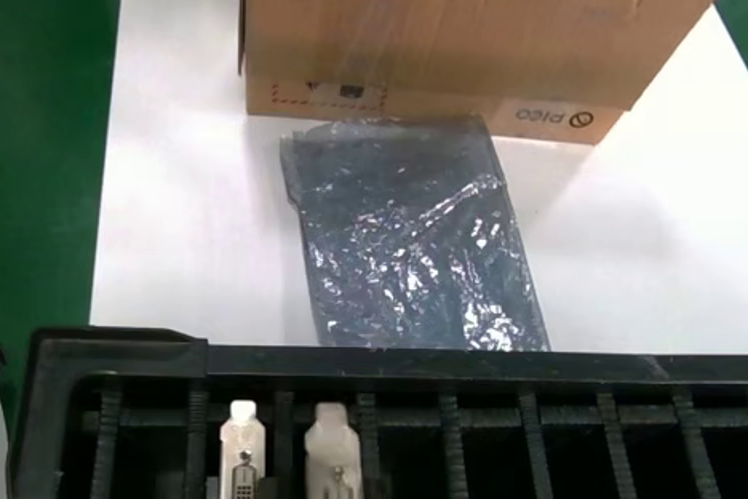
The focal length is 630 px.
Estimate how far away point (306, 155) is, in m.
0.49
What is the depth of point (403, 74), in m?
0.48
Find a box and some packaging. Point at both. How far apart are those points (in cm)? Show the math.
Box: at (520, 2), depth ≈ 41.3 cm
Packaging: at (409, 231), depth ≈ 46.9 cm
Difference across the image ≈ 16.2 cm
Depth difference = 46.9 − 41.3 = 5.6 cm
Total distance = √(difference across the image² + depth difference²) = √(16.2² + 5.6²) = 17.1 cm
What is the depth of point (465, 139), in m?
0.51
